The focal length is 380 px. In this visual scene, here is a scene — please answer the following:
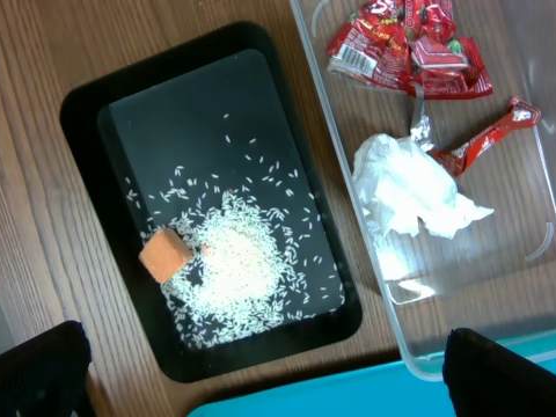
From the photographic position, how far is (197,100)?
1.082 feet

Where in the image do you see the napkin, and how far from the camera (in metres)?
(411, 197), 0.281 metres

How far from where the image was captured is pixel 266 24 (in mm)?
320

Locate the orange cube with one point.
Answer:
(163,254)

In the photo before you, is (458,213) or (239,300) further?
(239,300)

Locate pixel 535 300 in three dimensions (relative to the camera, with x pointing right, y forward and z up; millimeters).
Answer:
(231, 340, -83)

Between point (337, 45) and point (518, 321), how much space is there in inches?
11.49

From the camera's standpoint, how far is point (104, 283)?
0.36m

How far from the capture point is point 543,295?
0.34 m

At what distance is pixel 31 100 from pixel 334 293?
33.3cm

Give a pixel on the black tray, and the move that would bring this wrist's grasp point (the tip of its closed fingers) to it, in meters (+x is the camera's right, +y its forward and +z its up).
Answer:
[117,105], offset (-0.141, 0.239, 0.126)

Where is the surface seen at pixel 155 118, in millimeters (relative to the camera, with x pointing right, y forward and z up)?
(-110, 334, 80)

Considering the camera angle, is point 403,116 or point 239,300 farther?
point 239,300

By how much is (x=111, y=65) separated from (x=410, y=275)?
0.33 meters

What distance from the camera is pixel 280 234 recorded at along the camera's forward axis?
34.3 centimetres

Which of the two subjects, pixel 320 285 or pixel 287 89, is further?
pixel 320 285

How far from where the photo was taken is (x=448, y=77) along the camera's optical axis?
293 millimetres

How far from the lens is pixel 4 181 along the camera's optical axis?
355 millimetres

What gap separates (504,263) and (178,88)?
1.074ft

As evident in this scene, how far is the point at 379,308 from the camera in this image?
0.35 meters
